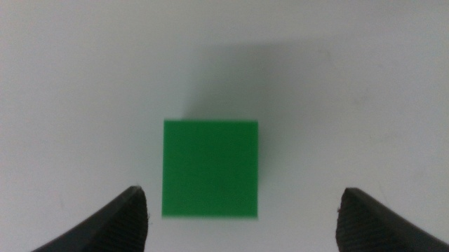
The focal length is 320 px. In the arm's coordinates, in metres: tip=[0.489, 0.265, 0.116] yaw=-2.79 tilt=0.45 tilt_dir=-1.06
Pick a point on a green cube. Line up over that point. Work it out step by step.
Green cube: at (210, 168)
Going straight down, the gripper lands at: (244, 192)
Gap right in the image ≈ -0.018 m
Gap up in the image ≈ 0.013 m
Image right, in the arm's axes = (cos(yaw), sin(yaw)) = (cos(-2.79), sin(-2.79)) = (-0.939, -0.344)
Image up, in the arm's axes = (-sin(yaw), cos(yaw)) = (0.344, -0.939)
Move = gap right × image right + gap up × image up = -0.018 × (-0.939, -0.344) + 0.013 × (0.344, -0.939) = (0.021, -0.006) m
Target = tip + move = (0.489, 0.265) + (0.021, -0.006) = (0.510, 0.259) m
Length of the move = √(0.021² + (-0.006)²) = 0.022 m
Lined up to begin with (within 0.02 m)? 0.022 ≥ 0.02, so no
